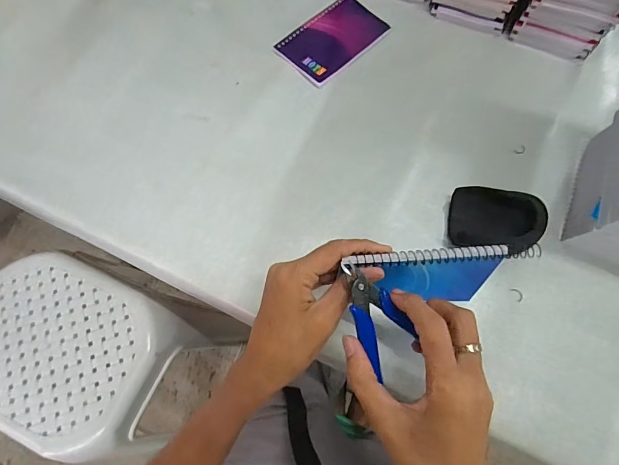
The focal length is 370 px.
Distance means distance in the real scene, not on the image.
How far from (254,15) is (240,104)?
14.0 centimetres

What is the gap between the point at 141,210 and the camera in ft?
1.288

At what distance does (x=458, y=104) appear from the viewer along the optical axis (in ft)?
1.494

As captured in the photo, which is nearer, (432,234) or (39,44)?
(432,234)

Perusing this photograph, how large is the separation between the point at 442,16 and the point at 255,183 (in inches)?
13.37

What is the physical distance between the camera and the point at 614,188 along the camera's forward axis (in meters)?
0.324

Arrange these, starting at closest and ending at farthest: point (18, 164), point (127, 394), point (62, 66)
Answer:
point (18, 164)
point (62, 66)
point (127, 394)

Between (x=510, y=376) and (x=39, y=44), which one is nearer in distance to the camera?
(x=510, y=376)

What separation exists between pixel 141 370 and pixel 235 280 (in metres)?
0.337

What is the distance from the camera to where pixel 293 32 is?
472 millimetres

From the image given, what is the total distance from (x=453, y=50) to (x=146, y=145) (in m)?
0.402

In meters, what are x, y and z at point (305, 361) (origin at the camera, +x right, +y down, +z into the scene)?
(-0.003, 0.095, 0.276)

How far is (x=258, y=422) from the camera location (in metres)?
0.483

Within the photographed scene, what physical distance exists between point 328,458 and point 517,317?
26.7 centimetres

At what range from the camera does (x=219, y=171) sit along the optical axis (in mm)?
411

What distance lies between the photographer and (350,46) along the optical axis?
18.30 inches

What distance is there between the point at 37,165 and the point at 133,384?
0.353 metres

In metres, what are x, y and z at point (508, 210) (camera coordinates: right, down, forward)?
(0.193, -0.022, 0.365)

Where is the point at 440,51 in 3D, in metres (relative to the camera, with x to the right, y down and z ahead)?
(0.171, -0.235, 0.486)

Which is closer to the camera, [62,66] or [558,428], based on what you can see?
[558,428]

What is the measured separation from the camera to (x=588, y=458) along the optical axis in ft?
1.029

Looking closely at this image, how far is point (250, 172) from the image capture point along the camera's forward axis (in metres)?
0.405

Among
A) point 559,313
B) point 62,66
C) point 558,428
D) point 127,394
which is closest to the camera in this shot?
point 558,428
